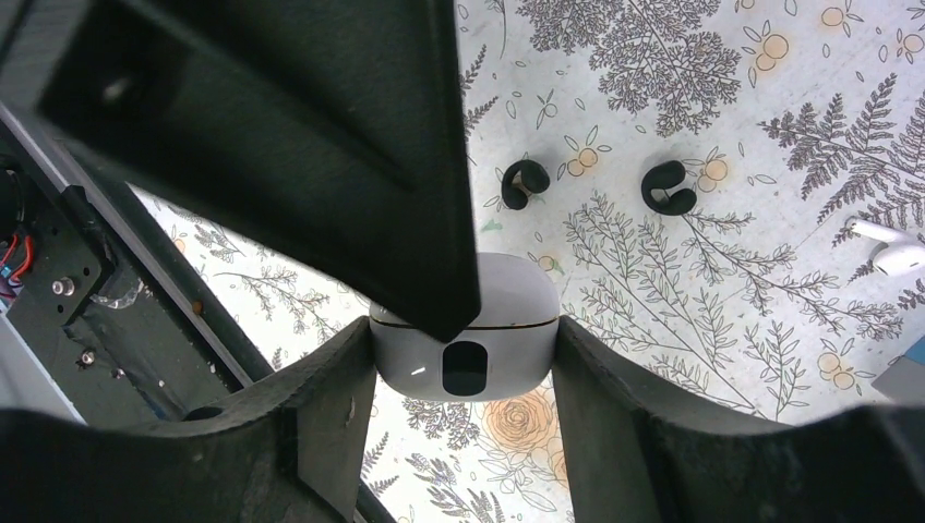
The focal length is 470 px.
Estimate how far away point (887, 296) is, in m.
0.212
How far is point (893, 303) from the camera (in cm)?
21.2
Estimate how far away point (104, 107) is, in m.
0.068
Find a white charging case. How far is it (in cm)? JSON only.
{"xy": [483, 367], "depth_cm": 12.8}
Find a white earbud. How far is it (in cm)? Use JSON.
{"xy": [900, 255], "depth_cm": 19.9}
